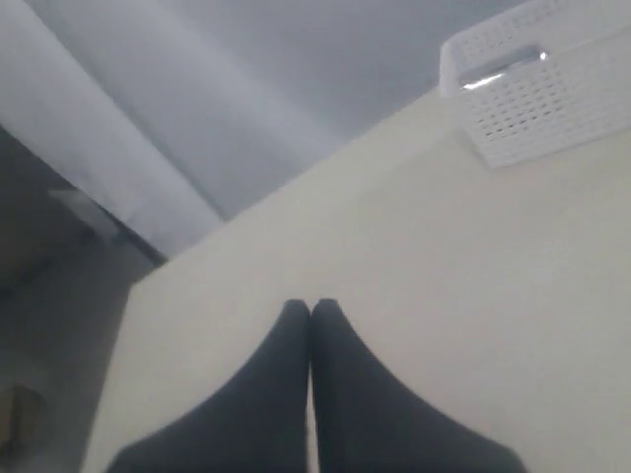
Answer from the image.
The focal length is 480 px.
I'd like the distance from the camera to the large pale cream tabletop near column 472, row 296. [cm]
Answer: Roughly 36.3 cm from the viewpoint.
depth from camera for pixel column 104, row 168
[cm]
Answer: Looks like 87.1 cm.
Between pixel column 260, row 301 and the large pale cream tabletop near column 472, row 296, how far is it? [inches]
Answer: Around 9.2 in, point to point.
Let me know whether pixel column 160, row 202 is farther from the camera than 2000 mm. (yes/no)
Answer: No.
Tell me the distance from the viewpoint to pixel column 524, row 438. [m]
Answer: About 0.269 m from the camera.
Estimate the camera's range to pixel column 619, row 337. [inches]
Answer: Close to 11.1 in.
